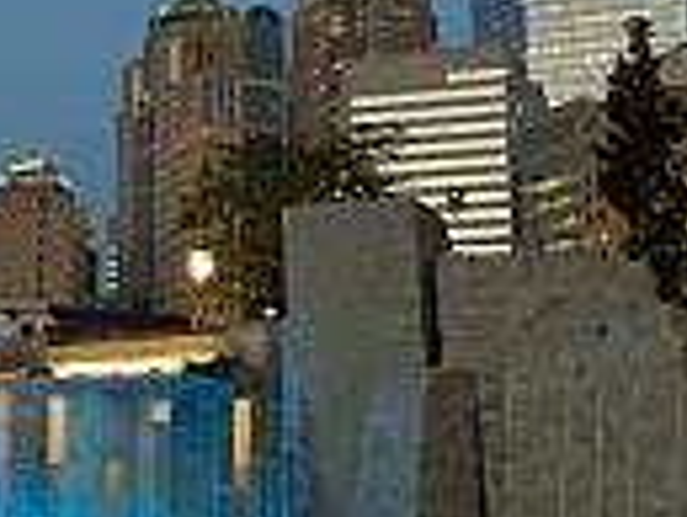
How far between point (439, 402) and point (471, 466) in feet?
1.74

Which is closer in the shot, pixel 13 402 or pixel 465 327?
pixel 465 327

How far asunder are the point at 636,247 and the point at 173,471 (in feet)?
61.3

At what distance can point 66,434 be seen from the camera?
16.8 m

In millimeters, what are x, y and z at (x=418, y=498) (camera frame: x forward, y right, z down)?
(12039, 528, 1768)

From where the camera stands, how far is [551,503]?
29.6 ft

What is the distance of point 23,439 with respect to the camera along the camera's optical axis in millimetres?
17012

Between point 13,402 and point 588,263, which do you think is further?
point 13,402

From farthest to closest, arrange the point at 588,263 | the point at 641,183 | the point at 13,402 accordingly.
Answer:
the point at 641,183 → the point at 13,402 → the point at 588,263

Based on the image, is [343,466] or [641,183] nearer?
[343,466]

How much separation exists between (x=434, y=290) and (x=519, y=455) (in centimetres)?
550

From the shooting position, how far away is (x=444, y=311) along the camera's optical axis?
14073mm

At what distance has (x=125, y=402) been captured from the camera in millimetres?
16619

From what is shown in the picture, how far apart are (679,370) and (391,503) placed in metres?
3.70

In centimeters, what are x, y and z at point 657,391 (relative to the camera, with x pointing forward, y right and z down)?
(921, 173, 74)

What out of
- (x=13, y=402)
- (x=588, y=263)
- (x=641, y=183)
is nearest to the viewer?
(x=588, y=263)

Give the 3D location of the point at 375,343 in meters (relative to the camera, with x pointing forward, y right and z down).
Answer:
(14.43, 0.26, 0.76)

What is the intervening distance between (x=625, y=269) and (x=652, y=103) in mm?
22581

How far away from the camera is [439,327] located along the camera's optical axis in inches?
564

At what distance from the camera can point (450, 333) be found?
1404 cm

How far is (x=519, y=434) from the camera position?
9.12 metres

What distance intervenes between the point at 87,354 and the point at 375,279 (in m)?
14.0

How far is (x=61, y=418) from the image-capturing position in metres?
16.9
